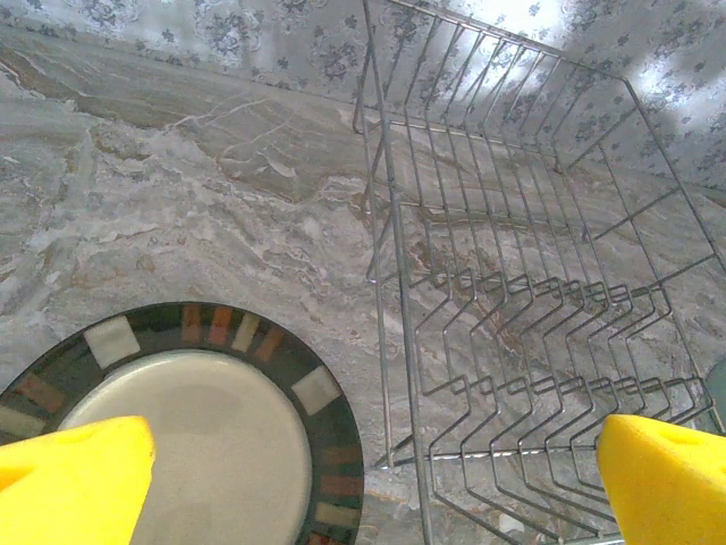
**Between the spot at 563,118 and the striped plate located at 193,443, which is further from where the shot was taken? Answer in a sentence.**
In terms of distance to the camera, between the striped plate located at 193,443 and the spot at 563,118 the larger belongs to the spot at 563,118.

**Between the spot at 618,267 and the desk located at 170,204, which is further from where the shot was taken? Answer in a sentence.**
In terms of distance to the camera, between the desk located at 170,204 and the spot at 618,267 the larger belongs to the spot at 618,267.

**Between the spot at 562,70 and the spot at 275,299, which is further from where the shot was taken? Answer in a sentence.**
In terms of distance to the camera, between the spot at 275,299 and the spot at 562,70 the larger belongs to the spot at 562,70.

